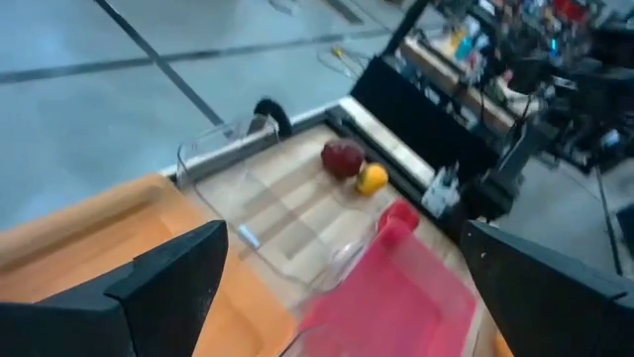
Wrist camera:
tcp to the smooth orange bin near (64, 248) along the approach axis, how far About 20.6 cm along the axis.
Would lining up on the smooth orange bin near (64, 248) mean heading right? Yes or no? no
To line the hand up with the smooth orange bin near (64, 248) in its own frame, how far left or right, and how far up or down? It's 29.1 cm to the left and 13.4 cm down in the gripper's frame.
